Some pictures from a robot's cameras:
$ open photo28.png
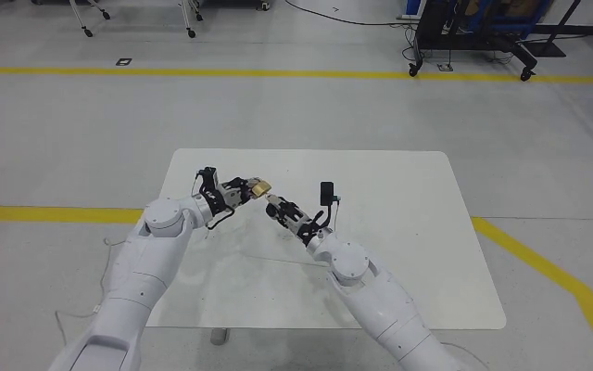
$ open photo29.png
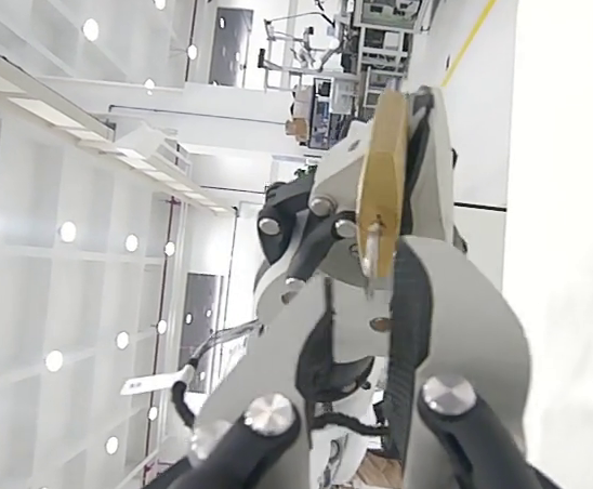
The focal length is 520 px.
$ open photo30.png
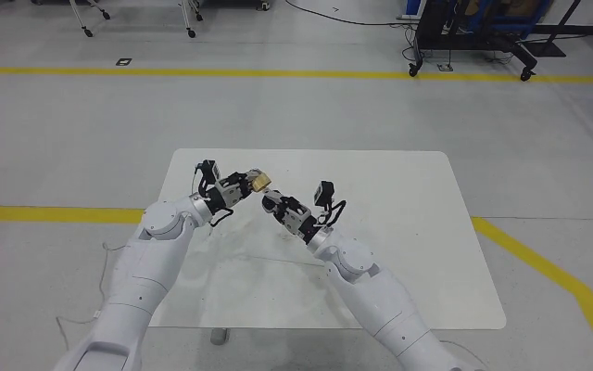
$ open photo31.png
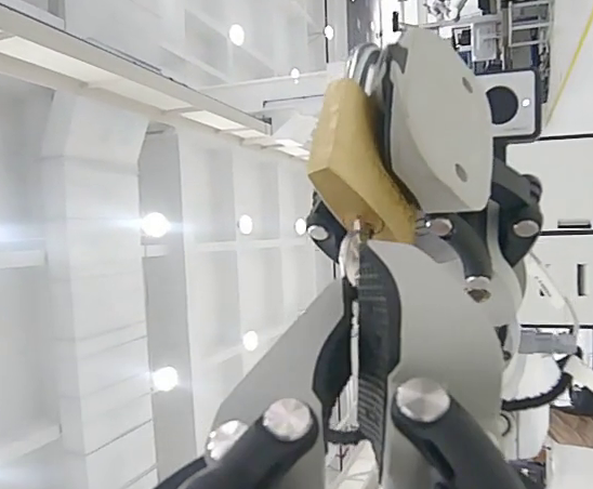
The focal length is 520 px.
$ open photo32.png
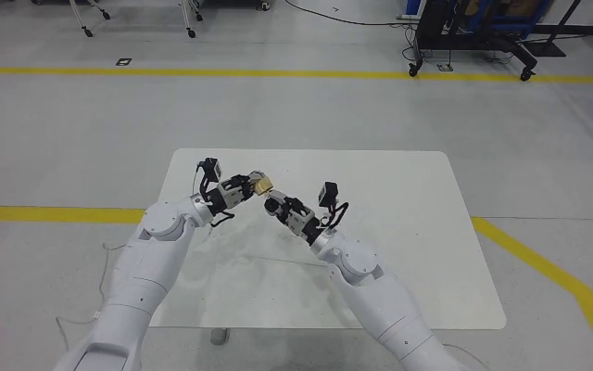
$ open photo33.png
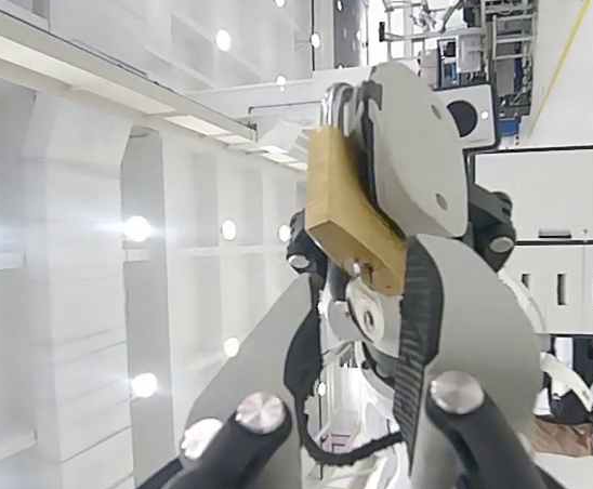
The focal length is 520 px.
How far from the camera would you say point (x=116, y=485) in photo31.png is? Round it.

Around 4.4 meters.

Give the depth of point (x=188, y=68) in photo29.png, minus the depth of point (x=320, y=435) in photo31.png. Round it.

7.3 meters.

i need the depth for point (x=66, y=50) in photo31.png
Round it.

Around 3.6 meters.

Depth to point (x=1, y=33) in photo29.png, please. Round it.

Around 4.9 meters.

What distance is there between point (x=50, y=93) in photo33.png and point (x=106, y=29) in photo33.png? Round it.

Around 0.8 meters.

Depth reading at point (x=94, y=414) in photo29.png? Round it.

Around 6.7 meters.

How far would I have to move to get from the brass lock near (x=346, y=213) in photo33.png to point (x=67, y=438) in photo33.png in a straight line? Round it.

Around 4.7 meters.

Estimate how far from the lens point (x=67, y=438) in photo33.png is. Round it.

Around 4.2 meters.

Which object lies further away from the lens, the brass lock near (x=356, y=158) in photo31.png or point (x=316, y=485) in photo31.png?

The brass lock near (x=356, y=158) in photo31.png.

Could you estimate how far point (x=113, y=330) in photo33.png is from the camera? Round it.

Around 4.7 meters.

